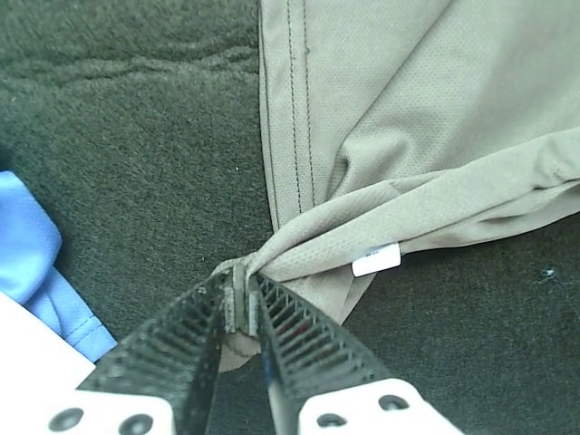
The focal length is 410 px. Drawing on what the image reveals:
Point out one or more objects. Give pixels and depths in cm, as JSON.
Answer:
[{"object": "blue shirt", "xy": [36, 264], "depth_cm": 17.3}, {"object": "small white label", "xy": [376, 259], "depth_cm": 15.2}]

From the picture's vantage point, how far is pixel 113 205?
7.52 inches

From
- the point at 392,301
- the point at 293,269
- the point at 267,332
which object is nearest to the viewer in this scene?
the point at 267,332

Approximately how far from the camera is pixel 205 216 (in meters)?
0.191

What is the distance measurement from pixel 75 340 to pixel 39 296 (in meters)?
0.029

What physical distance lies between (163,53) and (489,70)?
130mm

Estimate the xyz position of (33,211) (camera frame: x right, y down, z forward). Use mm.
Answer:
(-99, 0, 166)

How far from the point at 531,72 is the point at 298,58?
0.295 ft

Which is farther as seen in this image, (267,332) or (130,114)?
(130,114)

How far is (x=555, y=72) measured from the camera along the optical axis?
160 mm

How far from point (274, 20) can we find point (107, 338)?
0.165 meters

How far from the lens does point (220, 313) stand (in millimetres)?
116

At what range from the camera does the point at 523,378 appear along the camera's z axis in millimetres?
204

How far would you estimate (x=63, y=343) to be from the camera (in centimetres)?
18.2

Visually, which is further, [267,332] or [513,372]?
[513,372]

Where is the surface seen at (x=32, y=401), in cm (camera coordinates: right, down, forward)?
(-10.9, 8.3, 18.2)

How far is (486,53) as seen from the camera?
0.508 ft

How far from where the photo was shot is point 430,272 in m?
0.194
